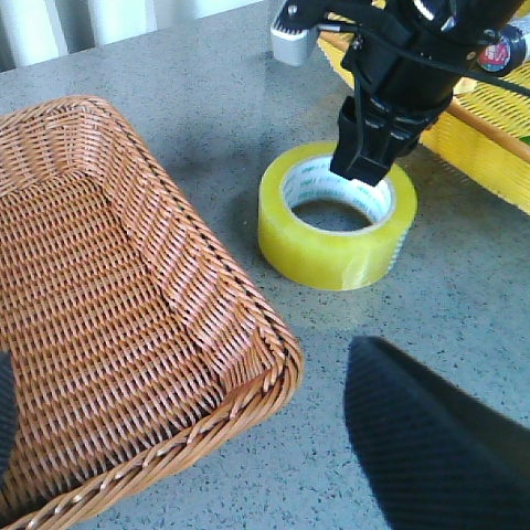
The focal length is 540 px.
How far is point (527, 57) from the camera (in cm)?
50.9
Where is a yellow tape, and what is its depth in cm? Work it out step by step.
Position in the image: (319, 258)
Opposite edges: (259, 193), (401, 243)
Size in pixels = √((401 - 259)² + (243 - 193)²) = 151 px
True size ≈ 10.8 cm
Distance = focal length × true size / size in pixels = 540 × 10.8 / 151 = 38.6 cm
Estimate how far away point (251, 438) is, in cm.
33.2
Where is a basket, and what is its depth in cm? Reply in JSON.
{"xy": [28, 232], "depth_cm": 44.7}
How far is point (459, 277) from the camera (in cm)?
40.1
